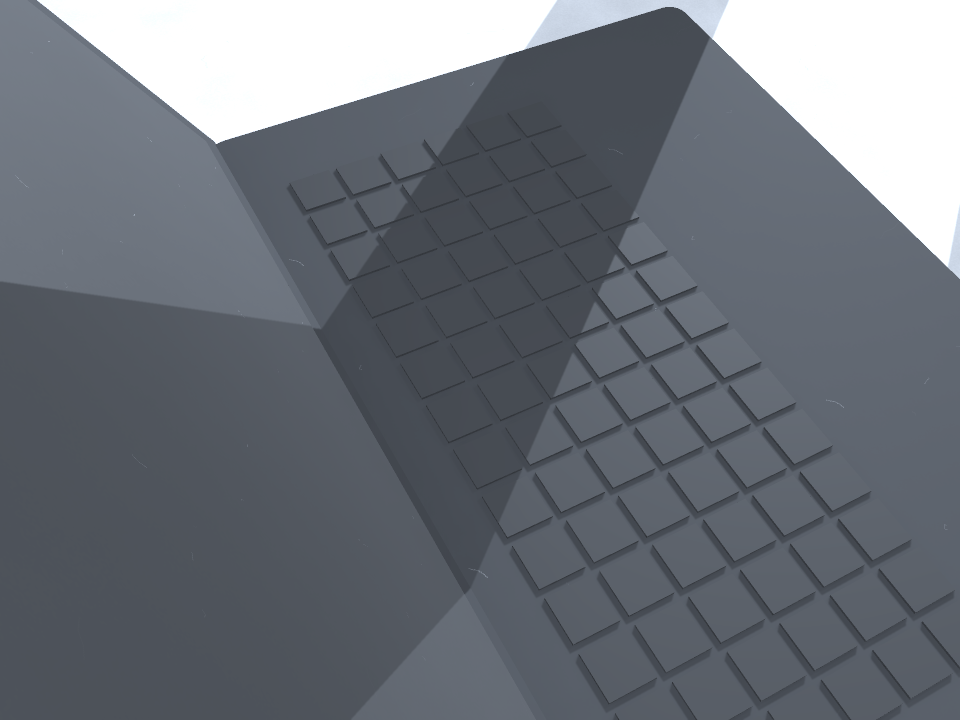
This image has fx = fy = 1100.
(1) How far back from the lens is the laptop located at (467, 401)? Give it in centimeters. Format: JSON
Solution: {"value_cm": 35.9}
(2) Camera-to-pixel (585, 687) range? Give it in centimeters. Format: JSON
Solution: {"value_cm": 30.4}
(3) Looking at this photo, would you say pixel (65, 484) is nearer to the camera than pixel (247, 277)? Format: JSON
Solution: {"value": true}
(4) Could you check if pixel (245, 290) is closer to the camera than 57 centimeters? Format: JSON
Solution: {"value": true}
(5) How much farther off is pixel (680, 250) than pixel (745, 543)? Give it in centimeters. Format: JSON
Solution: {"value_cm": 7.3}
